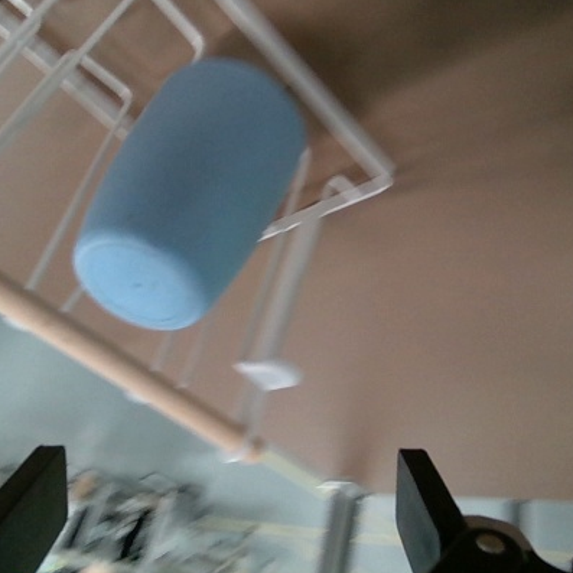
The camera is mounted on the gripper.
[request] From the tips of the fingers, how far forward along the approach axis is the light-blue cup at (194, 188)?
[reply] About 2.4 in
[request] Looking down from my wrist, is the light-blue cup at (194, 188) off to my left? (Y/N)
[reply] Y
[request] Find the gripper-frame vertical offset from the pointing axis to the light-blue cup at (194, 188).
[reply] 3.1 in up
